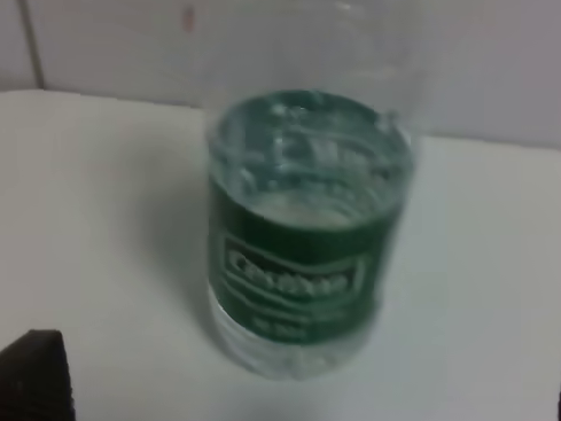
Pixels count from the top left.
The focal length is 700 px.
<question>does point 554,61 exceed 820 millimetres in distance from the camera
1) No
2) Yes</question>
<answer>1)</answer>
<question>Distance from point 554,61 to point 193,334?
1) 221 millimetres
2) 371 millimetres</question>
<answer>1)</answer>
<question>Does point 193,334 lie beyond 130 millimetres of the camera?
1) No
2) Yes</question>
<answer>2)</answer>
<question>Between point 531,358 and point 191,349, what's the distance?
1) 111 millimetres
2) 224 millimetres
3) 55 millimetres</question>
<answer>1)</answer>
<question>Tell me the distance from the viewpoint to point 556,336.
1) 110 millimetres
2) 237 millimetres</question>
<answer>2)</answer>
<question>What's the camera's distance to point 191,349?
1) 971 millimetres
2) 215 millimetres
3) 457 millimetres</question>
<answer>2)</answer>
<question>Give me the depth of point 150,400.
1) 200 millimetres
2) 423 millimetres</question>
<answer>1)</answer>
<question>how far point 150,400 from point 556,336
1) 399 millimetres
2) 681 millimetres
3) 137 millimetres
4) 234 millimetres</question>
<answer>3)</answer>
